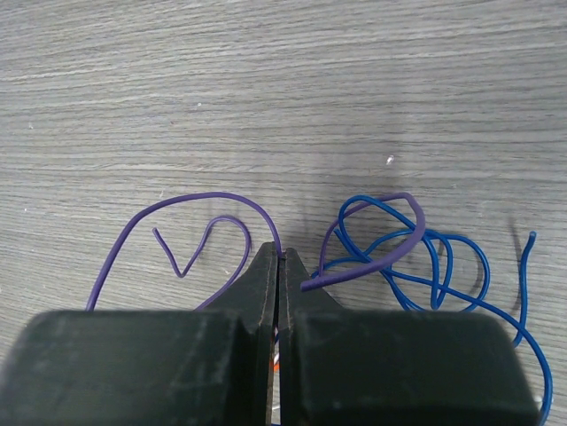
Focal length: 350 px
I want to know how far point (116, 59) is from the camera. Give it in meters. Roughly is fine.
0.18 meters or so.
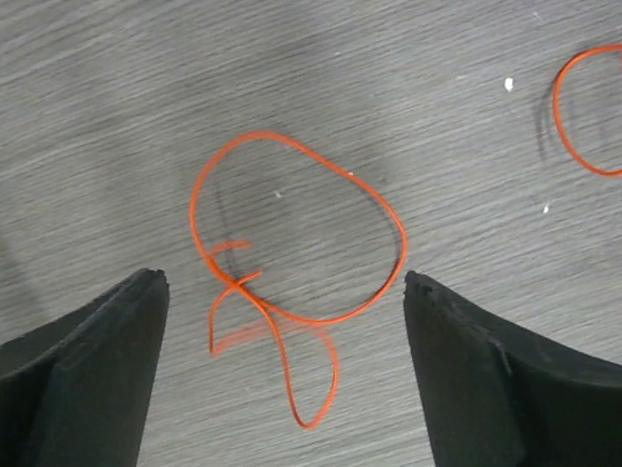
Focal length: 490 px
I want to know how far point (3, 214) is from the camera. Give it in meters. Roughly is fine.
0.22 meters or so.
